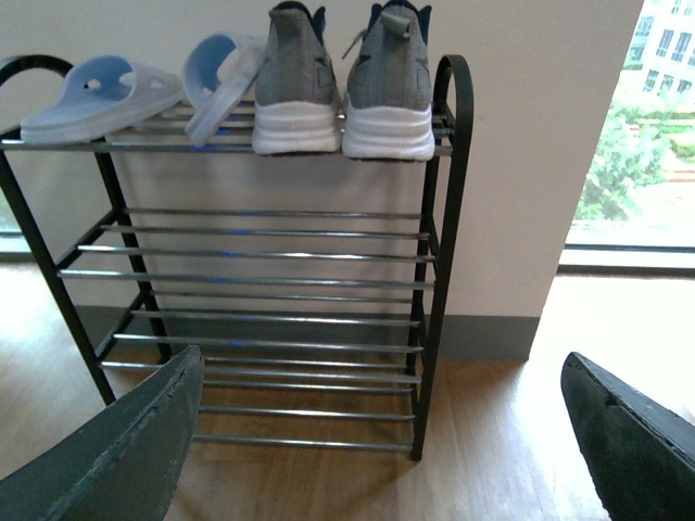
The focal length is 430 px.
the rack at pixel (445, 217) camera distance	42.5 cm
less depth (the surface at (507, 367) vs the surface at (215, 96))	The surface at (215, 96)
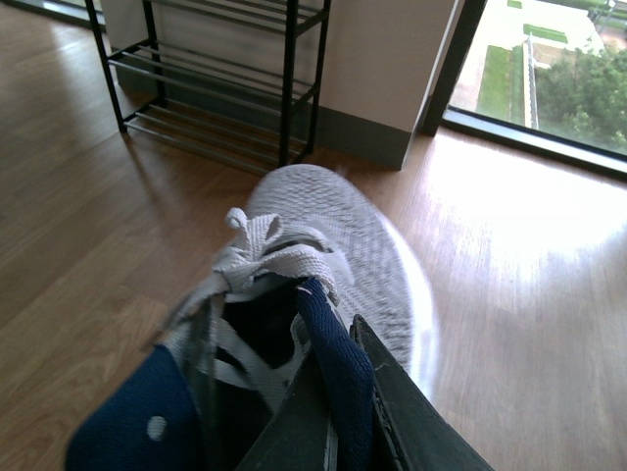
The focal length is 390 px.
the surface at (426, 247) camera distance	87.8 cm
less depth (the surface at (313, 285) vs the surface at (485, 142))	The surface at (313, 285)
